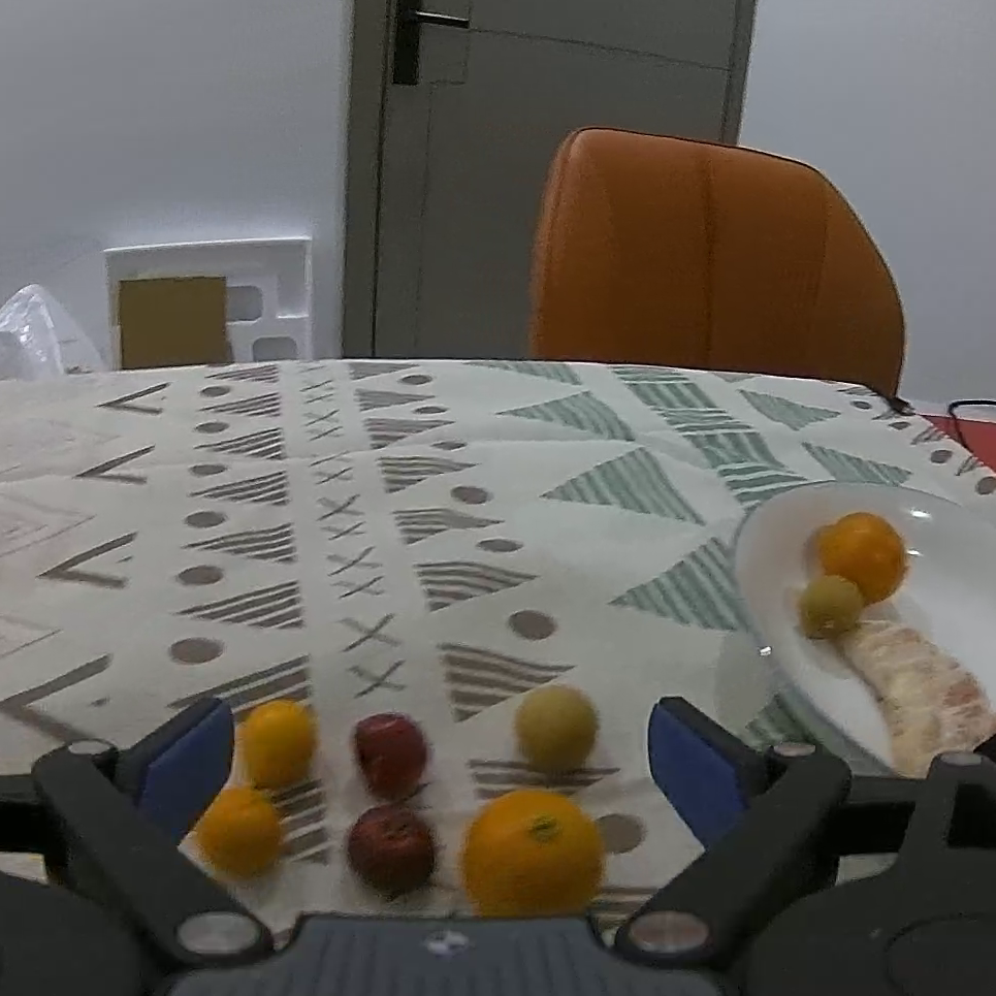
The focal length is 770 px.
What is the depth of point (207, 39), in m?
1.29
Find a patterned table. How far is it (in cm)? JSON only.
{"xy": [40, 540], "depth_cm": 31.5}
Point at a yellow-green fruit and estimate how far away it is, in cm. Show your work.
Position in the image: (556, 728)
Opposite edges: (548, 684), (566, 773)
Apparent size = √((566 - 548)² + (773 - 684)²) = 91 px
Physical size ≈ 2.9 cm
Distance = focal length · physical size / apparent size = 770 · 2.9 / 91 = 24.5 cm
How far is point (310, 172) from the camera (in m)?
1.49
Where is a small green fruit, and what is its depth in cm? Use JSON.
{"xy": [832, 604], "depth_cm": 27.6}
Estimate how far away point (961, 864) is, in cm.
5.8
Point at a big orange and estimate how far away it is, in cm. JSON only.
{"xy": [533, 852], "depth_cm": 17.8}
